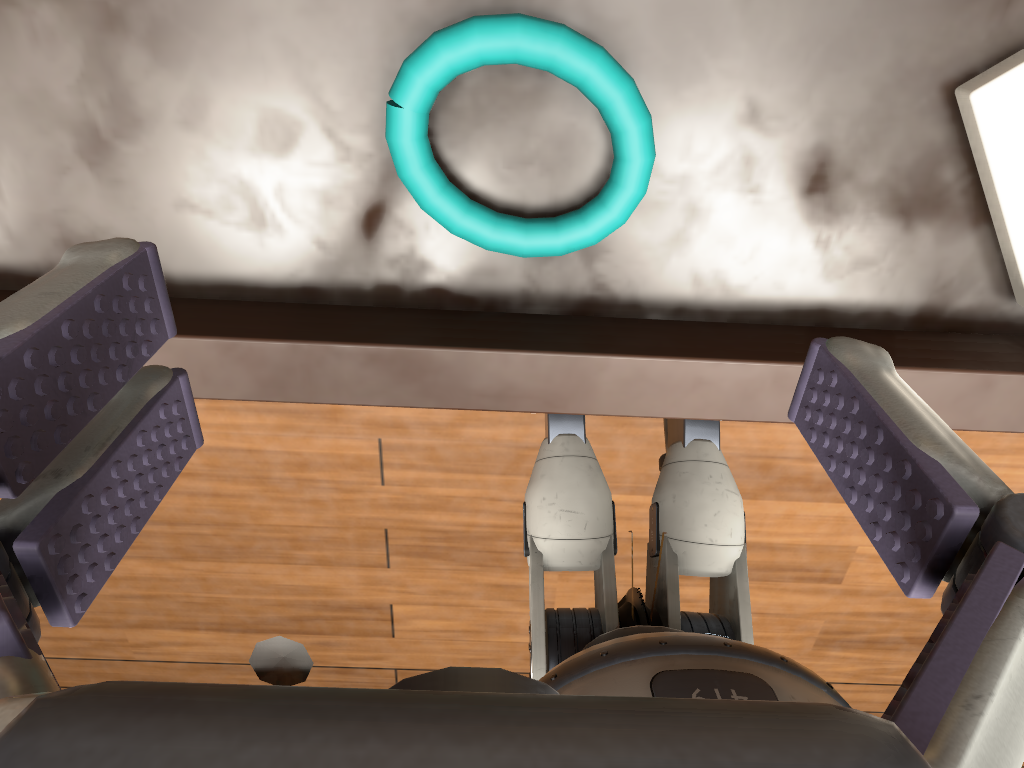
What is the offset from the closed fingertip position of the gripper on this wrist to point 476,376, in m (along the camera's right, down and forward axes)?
(-0.013, 0.001, 0.182)

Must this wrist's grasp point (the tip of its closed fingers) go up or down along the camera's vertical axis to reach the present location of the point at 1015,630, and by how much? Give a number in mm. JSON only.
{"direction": "down", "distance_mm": 31}

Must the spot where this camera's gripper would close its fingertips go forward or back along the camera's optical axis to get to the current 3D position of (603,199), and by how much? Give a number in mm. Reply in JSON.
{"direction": "forward", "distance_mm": 163}

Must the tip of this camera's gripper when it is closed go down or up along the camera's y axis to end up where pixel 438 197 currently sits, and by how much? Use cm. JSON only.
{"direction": "up", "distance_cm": 7.7}

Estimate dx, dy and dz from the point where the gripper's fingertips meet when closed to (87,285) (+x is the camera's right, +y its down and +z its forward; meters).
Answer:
(-0.061, -0.011, -0.030)

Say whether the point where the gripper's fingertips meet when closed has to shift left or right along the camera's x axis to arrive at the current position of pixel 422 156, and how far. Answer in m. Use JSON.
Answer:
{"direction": "left", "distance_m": 0.034}

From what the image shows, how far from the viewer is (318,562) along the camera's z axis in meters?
1.605

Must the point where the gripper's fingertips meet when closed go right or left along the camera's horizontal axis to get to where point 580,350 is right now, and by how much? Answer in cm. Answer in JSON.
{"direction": "right", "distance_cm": 3.5}

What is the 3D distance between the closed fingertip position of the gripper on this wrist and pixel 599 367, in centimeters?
18.4

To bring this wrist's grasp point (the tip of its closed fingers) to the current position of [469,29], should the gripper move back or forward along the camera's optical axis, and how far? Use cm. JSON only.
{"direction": "forward", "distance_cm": 12.6}

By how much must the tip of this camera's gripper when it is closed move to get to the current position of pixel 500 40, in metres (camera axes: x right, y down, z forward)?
(-0.001, -0.128, 0.127)

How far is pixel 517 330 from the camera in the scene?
1.062 ft

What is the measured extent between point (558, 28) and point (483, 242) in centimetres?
9.1

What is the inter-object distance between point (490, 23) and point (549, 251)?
95mm

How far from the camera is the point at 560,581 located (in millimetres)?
1639

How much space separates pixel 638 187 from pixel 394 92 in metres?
0.109

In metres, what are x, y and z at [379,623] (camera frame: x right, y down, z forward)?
(-0.339, 0.612, 1.724)

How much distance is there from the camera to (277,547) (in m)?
1.579

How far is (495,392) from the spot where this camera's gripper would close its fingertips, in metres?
0.187

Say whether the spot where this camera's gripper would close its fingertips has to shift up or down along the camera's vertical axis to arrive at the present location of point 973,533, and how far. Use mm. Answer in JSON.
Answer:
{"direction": "down", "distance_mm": 25}
